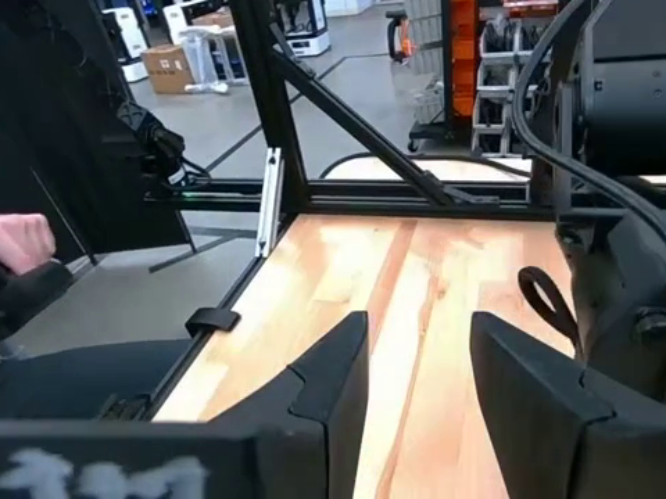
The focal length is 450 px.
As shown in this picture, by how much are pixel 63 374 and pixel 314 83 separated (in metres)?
0.533

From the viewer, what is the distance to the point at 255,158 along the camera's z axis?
2995 millimetres

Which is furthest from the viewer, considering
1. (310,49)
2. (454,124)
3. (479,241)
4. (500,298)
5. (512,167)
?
(310,49)

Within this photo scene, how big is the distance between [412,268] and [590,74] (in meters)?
0.362

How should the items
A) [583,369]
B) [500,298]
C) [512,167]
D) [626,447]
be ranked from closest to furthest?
[626,447], [583,369], [500,298], [512,167]

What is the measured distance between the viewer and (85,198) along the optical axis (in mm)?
2163

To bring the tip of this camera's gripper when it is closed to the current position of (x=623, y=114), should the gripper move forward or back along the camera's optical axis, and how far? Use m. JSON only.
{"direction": "forward", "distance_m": 0.070}

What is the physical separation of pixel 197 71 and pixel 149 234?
280.5cm

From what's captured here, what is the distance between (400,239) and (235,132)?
10.119 feet

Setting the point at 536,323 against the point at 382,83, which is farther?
the point at 382,83

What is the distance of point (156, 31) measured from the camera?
5.021m

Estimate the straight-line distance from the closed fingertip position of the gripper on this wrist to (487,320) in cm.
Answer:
1.8

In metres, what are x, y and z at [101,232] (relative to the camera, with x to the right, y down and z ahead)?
(-1.107, -0.083, 2.261)

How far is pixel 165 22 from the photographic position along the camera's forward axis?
474.8 cm

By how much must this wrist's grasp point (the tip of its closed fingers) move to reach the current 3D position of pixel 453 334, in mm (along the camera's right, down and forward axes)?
(99, 66, 328)

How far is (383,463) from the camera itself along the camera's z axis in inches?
13.61

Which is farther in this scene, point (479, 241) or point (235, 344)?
point (479, 241)

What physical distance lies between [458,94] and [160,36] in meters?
3.887

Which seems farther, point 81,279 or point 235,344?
point 81,279

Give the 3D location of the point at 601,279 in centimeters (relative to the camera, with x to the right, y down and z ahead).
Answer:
(10.8, 1.2, 17.1)

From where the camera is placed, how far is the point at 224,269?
81.18 inches

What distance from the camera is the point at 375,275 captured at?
0.535 m

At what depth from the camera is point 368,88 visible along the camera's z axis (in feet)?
12.381

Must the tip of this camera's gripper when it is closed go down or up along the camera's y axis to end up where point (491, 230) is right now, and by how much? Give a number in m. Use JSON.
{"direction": "up", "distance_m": 0.043}

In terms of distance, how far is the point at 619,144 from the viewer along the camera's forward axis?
18.3cm

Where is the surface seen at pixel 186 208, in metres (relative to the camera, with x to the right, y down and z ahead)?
(-0.242, -0.068, 0.772)

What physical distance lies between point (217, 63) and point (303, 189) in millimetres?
4371
